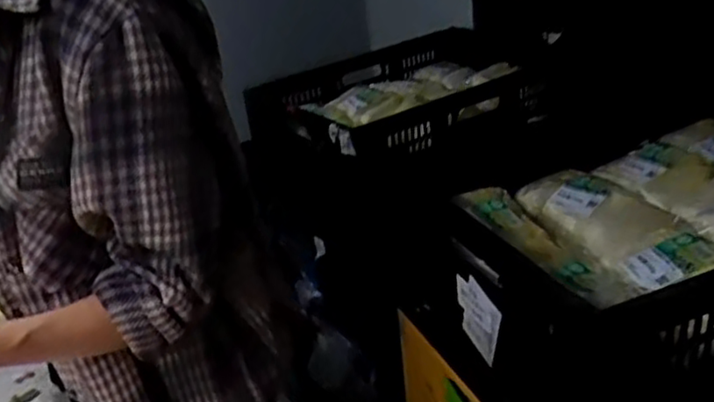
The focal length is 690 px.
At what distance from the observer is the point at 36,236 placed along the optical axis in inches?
25.03

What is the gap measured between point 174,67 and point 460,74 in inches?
31.27

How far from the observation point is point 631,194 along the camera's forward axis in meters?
0.815

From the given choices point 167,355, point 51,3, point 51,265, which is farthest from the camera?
point 167,355

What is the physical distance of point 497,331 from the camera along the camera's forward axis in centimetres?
68.9

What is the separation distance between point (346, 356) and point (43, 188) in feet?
2.749

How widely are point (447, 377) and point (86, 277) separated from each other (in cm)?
41.8

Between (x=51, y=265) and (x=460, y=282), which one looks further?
(x=460, y=282)

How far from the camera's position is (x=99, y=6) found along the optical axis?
0.574 metres

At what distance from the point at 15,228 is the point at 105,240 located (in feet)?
0.268

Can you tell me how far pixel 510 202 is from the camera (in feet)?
2.690

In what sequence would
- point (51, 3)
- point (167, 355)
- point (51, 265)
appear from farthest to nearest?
point (167, 355) → point (51, 265) → point (51, 3)

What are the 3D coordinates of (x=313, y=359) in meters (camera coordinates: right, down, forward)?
(-0.089, 0.326, 1.418)

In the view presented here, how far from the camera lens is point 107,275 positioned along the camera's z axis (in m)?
0.653

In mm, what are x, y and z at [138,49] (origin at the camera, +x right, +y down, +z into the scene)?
(-186, -128, 584)

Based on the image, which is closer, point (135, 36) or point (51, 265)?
point (135, 36)

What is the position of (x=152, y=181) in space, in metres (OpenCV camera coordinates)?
(-0.179, -0.017, 0.602)

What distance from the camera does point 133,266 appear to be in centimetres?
64.4

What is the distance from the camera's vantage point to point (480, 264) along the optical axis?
674 millimetres

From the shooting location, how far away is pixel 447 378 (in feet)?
2.658

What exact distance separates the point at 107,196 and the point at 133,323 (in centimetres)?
11.8

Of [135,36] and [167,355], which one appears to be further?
[167,355]

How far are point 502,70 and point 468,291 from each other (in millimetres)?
598
